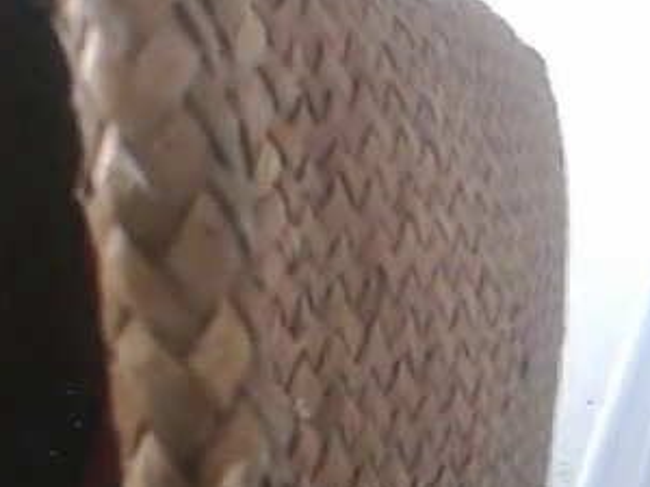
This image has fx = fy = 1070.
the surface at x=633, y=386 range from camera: 443 millimetres.
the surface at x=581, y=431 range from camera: 433 millimetres.
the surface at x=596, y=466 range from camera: 422 millimetres.
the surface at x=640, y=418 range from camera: 433 millimetres.
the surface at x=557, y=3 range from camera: 637 millimetres.
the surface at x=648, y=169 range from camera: 525 millimetres.
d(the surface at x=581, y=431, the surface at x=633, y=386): 29 millimetres.
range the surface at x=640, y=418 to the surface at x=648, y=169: 140 millimetres.
